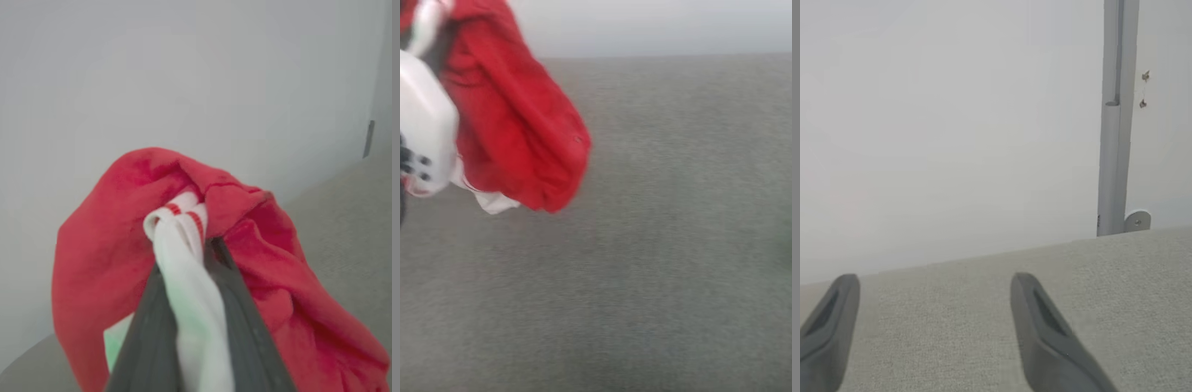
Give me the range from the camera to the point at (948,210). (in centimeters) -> 57.7 cm
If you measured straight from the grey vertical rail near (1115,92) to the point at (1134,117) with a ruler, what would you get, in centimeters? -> 5.3 cm
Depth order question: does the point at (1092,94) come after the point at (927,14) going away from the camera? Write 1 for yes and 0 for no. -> 1
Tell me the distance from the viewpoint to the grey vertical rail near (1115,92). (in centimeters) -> 62.6 cm
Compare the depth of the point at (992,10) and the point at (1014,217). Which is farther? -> the point at (1014,217)
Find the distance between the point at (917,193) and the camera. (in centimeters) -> 55.8 cm
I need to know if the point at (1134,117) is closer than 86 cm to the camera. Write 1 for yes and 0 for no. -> 1
